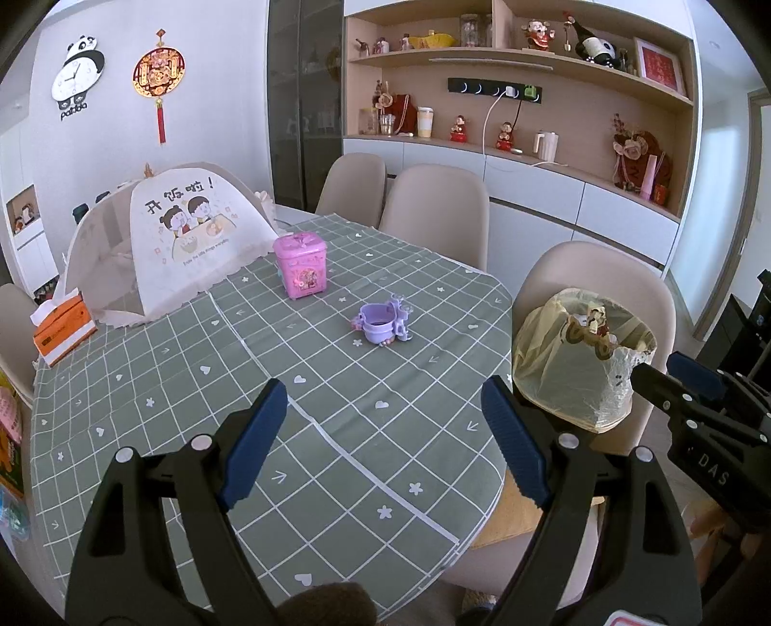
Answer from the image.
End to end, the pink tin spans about one hundred ten millimetres.
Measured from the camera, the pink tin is four hundred fifty-seven millimetres away.
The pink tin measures seventy-seven millimetres across.
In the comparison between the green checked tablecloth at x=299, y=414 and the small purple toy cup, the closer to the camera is the green checked tablecloth.
